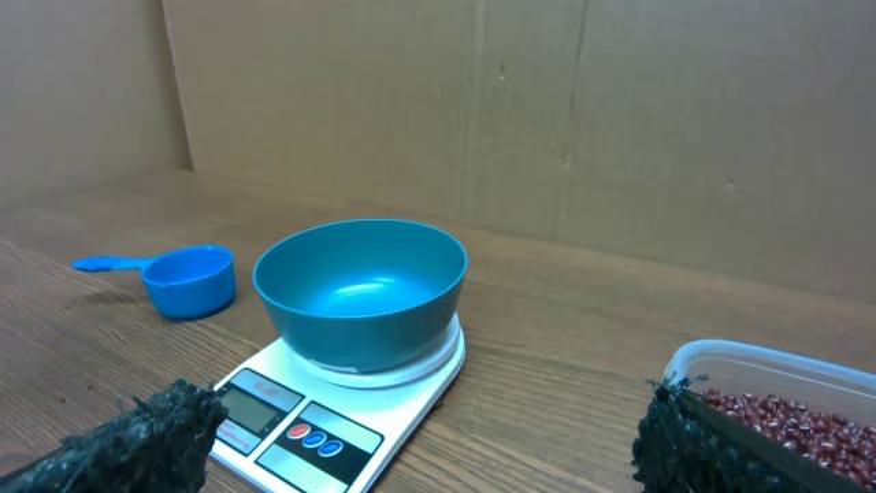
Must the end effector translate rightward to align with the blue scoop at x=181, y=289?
No
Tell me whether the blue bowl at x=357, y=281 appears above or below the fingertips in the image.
Above
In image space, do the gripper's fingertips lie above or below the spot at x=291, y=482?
Above
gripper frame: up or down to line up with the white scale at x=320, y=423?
Down
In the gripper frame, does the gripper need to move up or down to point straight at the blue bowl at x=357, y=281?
Down
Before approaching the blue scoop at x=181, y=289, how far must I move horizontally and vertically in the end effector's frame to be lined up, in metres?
Left by 0.251 metres / down by 0.150 metres
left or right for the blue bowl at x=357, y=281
Left
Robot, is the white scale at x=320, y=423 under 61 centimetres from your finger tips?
Yes
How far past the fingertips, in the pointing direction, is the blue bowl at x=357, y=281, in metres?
0.306 metres
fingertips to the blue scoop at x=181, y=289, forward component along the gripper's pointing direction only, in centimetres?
30.3 centimetres
